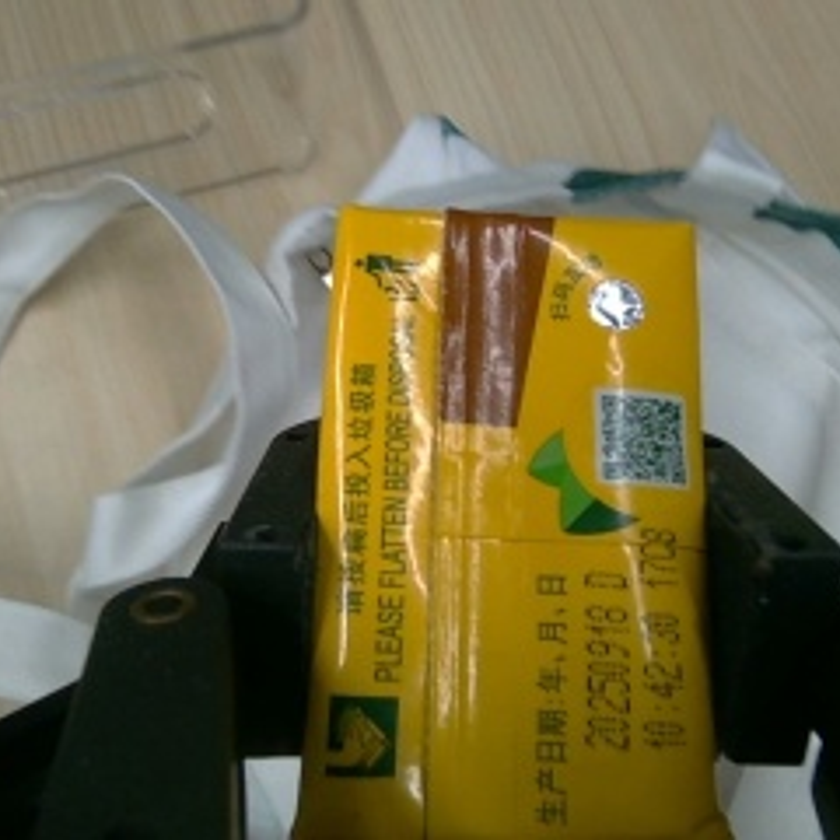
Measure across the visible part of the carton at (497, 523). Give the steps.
Actual span ≈ 4.0 cm
Edges: (320, 523), (701, 523)
Apparent span = 701 - 320 = 381 px
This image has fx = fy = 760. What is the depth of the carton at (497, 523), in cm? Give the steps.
Distance = focal length × actual span / apparent span = 760 × 4.0 / 381 = 8.0 cm
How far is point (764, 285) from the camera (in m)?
0.245
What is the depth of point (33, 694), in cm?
18.6
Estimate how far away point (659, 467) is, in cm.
8.2
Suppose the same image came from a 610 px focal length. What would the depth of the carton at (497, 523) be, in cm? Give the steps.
Distance = focal length × actual span / apparent span = 610 × 4.0 / 381 = 6.4 cm
